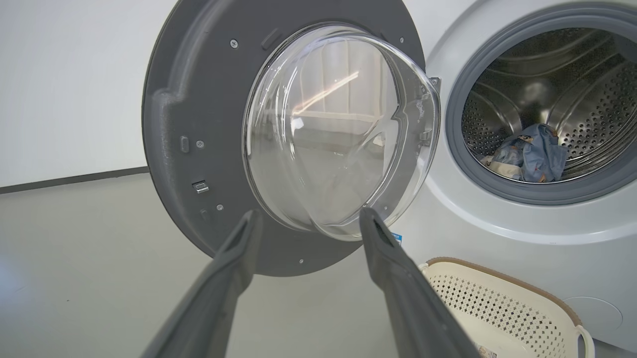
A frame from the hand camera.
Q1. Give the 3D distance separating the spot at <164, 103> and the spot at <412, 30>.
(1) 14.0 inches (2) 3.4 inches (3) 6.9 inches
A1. (1)

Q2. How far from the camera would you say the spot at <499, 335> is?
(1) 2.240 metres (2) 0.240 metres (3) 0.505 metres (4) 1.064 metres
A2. (3)

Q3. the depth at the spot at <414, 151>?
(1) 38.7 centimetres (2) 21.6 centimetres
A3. (1)

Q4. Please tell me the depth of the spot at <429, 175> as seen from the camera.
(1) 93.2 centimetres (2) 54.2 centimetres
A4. (2)

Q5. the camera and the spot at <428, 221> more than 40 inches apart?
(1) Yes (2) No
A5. (2)

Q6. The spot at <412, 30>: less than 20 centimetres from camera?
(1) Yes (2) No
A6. (2)

